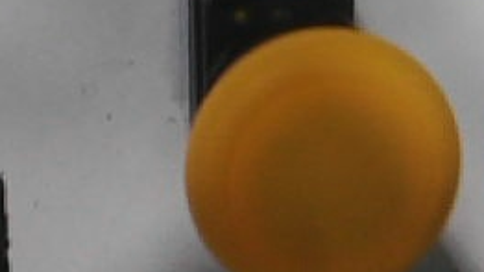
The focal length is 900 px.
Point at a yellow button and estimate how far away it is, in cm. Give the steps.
Position in the image: (326, 156)
Edge pixels: (187, 164), (459, 164)
Apparent size = 459 - 187 = 272 px
True size ≈ 3.8 cm
Distance = focal length × true size / apparent size = 900 × 3.8 / 272 = 12.6 cm
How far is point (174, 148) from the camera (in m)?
0.198
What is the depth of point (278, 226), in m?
0.123
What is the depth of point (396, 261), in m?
0.127
